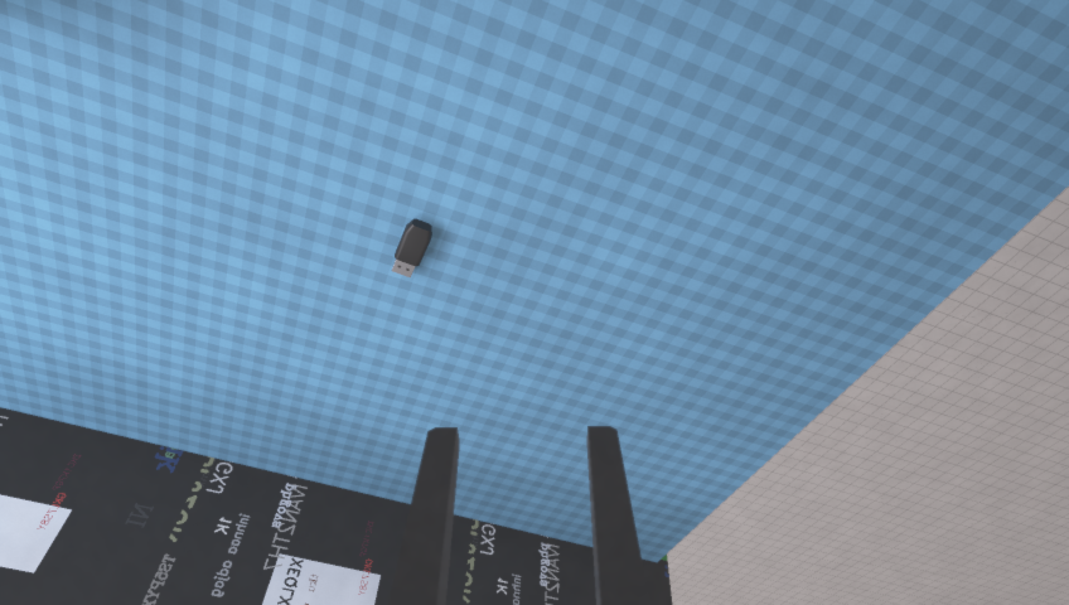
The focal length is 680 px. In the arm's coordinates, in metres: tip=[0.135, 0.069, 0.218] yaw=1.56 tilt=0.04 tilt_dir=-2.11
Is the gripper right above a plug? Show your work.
Plug: pixel (412, 247)
Where the gripper would land: above the image
Error right in the image ≈ -0.079 m
Error up in the image ≈ -0.135 m
Image right, in the arm's axes = (cos(yaw), sin(yaw)) = (cos(1.56), sin(1.56)) = (0.011, 1.000)
Image up, in the arm's axes = (-sin(yaw), cos(yaw)) = (-1.000, 0.011)
Move = error right × image right + error up × image up = -0.079 × (0.011, 1.000) + (-0.135) × (-1.000, 0.011) = (0.134, -0.080) m
New position = tip + move = (0.135, 0.069) + (0.134, -0.080) = (0.269, -0.011) m
Length of the move = √(0.134² + (-0.080)²) = 0.156 m
Lined up (within 0.02 m)? 0.156 ≥ 0.02, so no
